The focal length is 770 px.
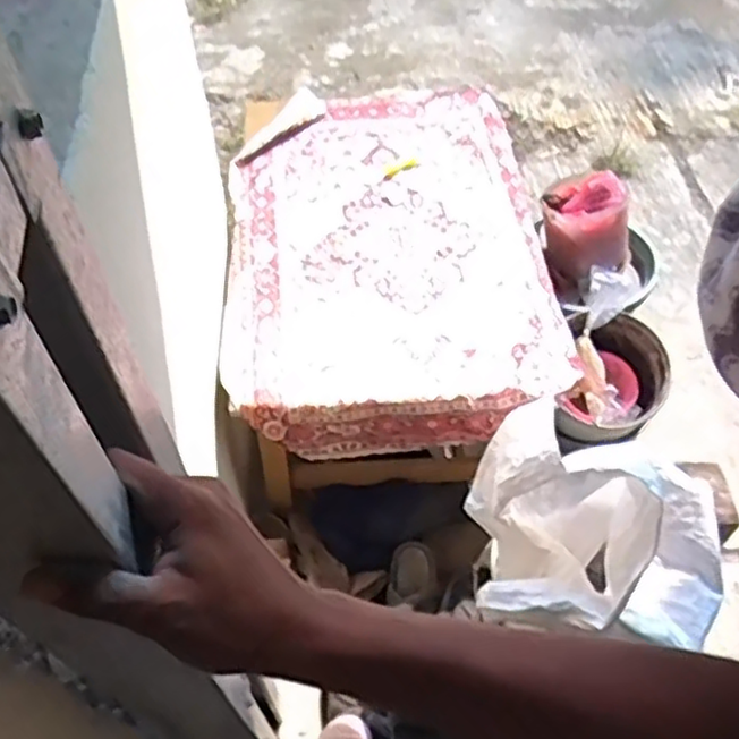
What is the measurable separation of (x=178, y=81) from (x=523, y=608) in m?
0.990

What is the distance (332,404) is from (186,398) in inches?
17.20

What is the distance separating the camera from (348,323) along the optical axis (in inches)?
51.94

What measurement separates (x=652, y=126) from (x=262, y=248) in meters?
1.645

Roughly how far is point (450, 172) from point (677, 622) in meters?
0.956

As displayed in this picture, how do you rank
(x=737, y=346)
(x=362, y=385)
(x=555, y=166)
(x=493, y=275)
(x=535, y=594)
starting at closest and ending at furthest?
(x=737, y=346)
(x=535, y=594)
(x=362, y=385)
(x=493, y=275)
(x=555, y=166)

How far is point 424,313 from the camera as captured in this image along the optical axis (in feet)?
4.394

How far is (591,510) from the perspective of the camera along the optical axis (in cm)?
111.3

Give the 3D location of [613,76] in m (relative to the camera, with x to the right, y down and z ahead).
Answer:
(0.848, -1.018, 2.688)

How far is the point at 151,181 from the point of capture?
4.508 feet

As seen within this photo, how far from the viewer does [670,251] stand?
2041 mm

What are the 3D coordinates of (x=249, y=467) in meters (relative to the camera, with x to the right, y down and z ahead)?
(-0.229, 0.187, 1.480)

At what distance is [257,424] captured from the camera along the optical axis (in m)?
1.209

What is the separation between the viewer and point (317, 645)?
359 millimetres

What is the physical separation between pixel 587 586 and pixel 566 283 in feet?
2.204

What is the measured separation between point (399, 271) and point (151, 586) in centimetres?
110.5

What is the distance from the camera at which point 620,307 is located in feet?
4.819

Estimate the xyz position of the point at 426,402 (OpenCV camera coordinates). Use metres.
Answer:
(0.090, 0.052, 1.211)

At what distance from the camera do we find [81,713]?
54.9 centimetres

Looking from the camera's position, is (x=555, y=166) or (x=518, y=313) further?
(x=555, y=166)

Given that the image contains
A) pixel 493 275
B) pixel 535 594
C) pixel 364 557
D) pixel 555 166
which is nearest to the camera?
pixel 535 594

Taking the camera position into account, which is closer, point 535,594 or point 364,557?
point 535,594

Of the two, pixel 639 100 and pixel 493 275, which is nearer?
pixel 493 275
